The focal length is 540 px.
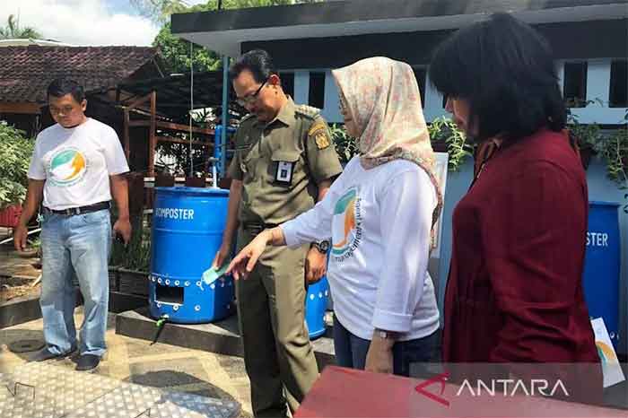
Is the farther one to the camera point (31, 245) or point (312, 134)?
point (31, 245)

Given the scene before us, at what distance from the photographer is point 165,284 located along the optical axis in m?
3.66

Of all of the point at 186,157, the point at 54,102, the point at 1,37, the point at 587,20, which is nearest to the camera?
the point at 54,102

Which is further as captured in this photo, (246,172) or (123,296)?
(123,296)

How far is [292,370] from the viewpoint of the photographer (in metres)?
2.43

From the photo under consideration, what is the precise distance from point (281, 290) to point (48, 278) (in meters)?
1.62

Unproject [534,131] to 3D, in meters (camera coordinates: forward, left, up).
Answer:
(1.01, -0.41, 0.15)

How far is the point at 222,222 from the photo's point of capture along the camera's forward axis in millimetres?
3645

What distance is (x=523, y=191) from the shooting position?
0.95 meters

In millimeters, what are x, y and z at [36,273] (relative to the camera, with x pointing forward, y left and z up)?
(5793, 2999, -693)

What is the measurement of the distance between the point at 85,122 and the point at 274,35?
198cm

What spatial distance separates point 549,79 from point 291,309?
1.68m

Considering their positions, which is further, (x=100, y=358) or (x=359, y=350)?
(x=100, y=358)

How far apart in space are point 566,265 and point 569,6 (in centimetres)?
321

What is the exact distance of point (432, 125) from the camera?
377cm

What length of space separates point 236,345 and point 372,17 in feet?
8.51

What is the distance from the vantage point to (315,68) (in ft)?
15.3

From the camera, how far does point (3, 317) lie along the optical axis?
13.3 ft

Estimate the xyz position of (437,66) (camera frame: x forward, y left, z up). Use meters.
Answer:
(1.11, -0.26, 0.29)

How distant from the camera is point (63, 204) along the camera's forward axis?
3070 mm

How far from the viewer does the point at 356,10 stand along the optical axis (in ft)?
13.4

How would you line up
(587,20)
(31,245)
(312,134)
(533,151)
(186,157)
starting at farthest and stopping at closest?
(186,157) > (31,245) > (587,20) > (312,134) > (533,151)

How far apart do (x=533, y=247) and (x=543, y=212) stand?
6cm
